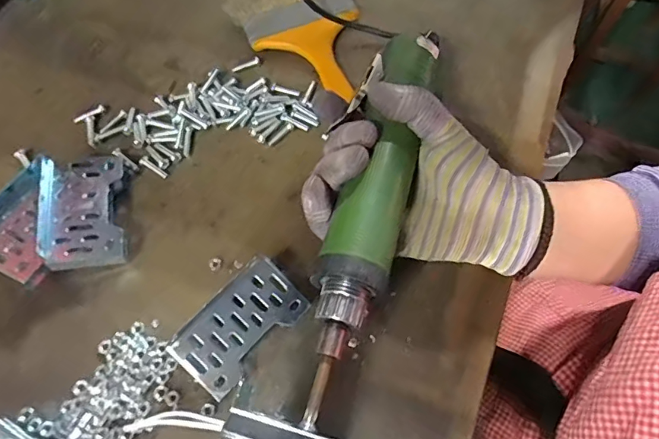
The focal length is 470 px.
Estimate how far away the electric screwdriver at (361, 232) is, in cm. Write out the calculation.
Edges: (417, 36), (309, 430)
True size across the view ≈ 24.0 cm
Apparent size = √((417 − 309)² + (430 − 36)²) = 409 px
Distance from the camera = focal length × true size / apparent size = 470 × 24.0 / 409 = 27.6 cm
